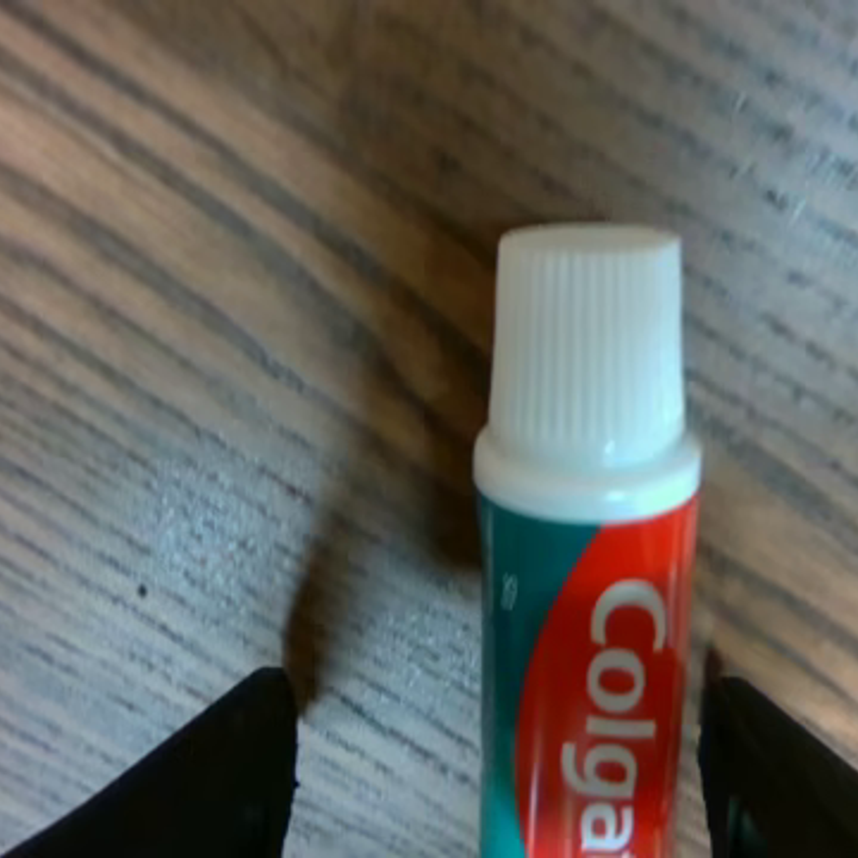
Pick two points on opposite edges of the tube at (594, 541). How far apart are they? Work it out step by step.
Physical size: about 1.9 cm
Opposite edges: (482, 541), (694, 541)
Size in pixels = 694 - 482 = 212 px
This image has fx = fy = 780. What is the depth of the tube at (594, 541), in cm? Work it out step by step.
Distance from the camera = focal length * physical size / size in pixels = 780 * 1.9 / 212 = 7.0 cm
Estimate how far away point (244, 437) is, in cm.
8.9
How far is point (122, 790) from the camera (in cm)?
6.4
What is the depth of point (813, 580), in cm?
9.3
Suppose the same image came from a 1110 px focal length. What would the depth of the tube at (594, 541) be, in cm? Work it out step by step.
Distance from the camera = focal length * physical size / size in pixels = 1110 * 1.9 / 212 = 9.9 cm
